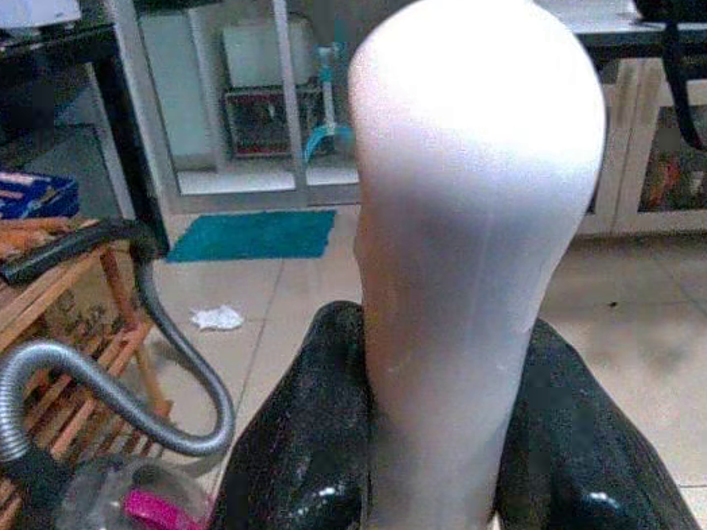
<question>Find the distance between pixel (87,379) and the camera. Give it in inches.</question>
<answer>28.3in, roughly.</answer>
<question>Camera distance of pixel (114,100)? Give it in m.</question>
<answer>1.375m from the camera.</answer>
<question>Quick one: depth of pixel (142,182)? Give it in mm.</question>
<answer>I'd estimate 1469mm.</answer>
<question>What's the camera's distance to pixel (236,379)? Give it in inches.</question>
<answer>Depth: 43.0in.</answer>
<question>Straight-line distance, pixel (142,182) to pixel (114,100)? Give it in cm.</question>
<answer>roughly 21.2cm</answer>
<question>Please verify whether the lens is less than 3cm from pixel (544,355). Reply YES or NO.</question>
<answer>NO</answer>
